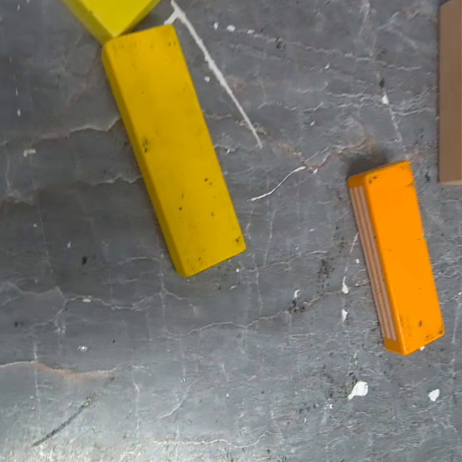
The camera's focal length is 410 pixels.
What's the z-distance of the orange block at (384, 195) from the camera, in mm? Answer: The estimated depth of the orange block at (384, 195) from the camera is 192 millimetres.
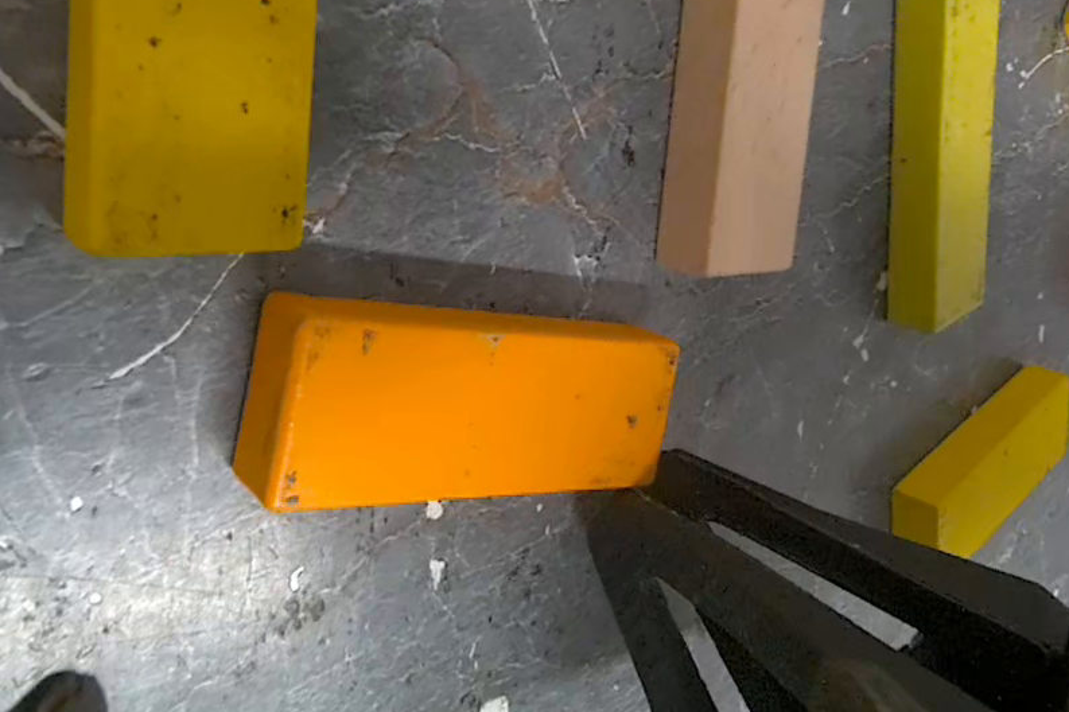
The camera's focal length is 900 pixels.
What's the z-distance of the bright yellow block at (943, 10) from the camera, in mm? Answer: The estimated depth of the bright yellow block at (943, 10) from the camera is 225 millimetres.
